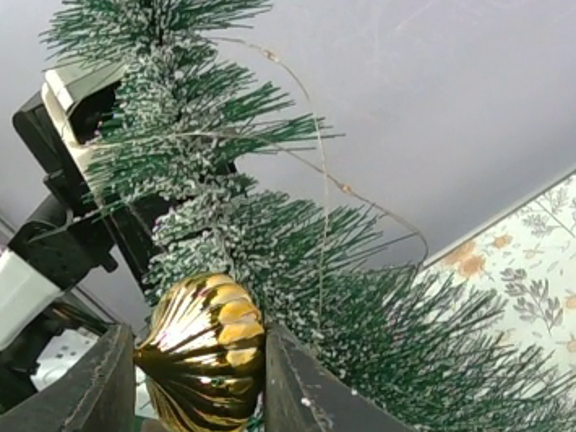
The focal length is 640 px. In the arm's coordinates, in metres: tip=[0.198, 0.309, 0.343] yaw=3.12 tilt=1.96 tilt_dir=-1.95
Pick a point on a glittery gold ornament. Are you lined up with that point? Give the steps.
Glittery gold ornament: pixel (202, 356)
Spot straight below the gripper: (195, 341)
Offset right in the picture ≈ 0.004 m
Offset up in the picture ≈ -0.015 m
Picture right, in the arm's axes = (cos(yaw), sin(yaw)) = (cos(3.12), sin(3.12)) = (-1.000, 0.022)
Picture up, in the arm's axes = (-sin(yaw), cos(yaw)) = (-0.022, -1.000)
Move = offset right × picture right + offset up × picture up = 0.004 × (-1.000, 0.022) + (-0.015) × (-0.022, -1.000) = (-0.004, 0.015) m
Target = tip + move = (0.198, 0.309) + (-0.004, 0.015) = (0.194, 0.324) m
Distance to move = √((-0.004)² + 0.015²) = 0.016 m
Lined up (within 0.02 m)? 0.016 < 0.02, so yes
